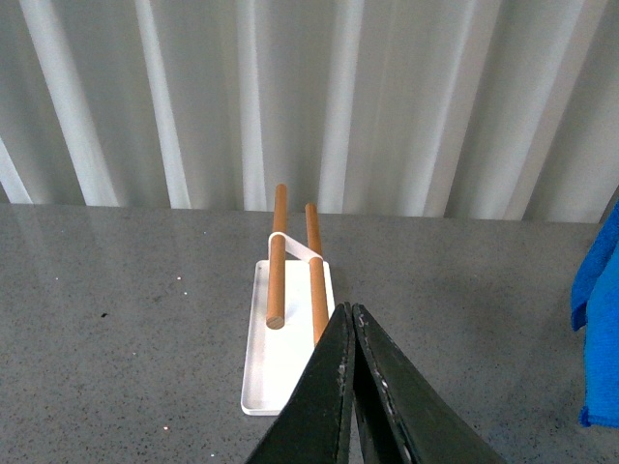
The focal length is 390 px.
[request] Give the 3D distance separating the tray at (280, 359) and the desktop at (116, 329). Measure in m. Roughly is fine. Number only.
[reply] 0.20
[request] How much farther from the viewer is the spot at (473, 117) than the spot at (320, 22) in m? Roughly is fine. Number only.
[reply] 0.09
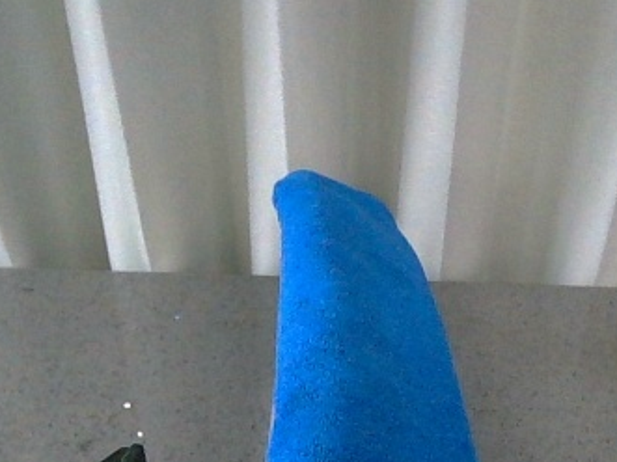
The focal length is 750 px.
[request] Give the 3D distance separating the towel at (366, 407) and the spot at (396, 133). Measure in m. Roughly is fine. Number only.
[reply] 0.40
